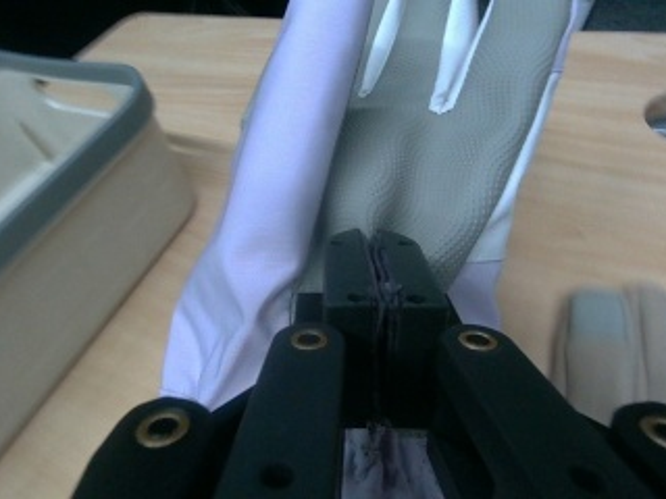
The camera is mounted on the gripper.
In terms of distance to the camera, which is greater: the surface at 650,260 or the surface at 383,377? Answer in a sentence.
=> Out of the surface at 650,260 and the surface at 383,377, the one further from the camera is the surface at 650,260.
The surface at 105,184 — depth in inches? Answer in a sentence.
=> From where the picture was taken, the surface at 105,184 is about 8.6 inches away.
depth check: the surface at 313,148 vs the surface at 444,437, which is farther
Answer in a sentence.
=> For the surface at 313,148 versus the surface at 444,437, the deeper object is the surface at 313,148.
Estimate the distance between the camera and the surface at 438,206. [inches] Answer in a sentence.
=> From the viewpoint of this photo, the surface at 438,206 is 5.0 inches away.
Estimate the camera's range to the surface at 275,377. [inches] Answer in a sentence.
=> As far as I can tell, the surface at 275,377 is 2.4 inches from the camera.
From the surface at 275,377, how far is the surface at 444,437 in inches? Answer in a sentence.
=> The real-world distance between the surface at 275,377 and the surface at 444,437 is approximately 1.2 inches.
